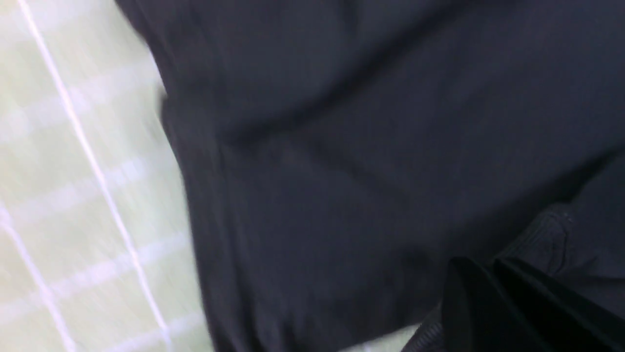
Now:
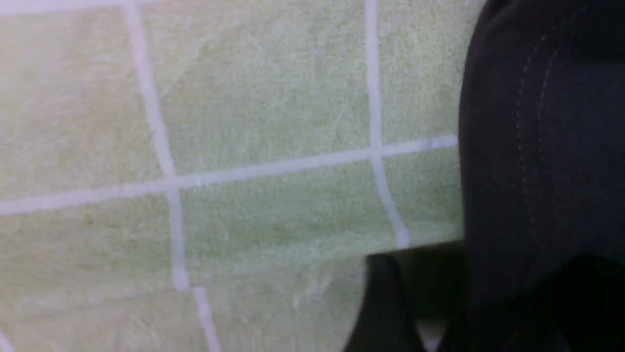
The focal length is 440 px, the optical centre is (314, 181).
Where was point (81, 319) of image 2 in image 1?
out of view
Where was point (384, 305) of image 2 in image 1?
on the gripper
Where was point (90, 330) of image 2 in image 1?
out of view
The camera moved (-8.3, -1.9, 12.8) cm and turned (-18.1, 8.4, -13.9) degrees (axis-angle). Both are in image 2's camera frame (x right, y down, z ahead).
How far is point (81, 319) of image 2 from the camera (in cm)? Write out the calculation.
In image 1: out of view, so can't triangulate
Depth ≈ 11.0 cm
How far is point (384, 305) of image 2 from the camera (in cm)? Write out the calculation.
In image 1: it moves with the camera, so can't triangulate
Depth ≈ 9.3 cm
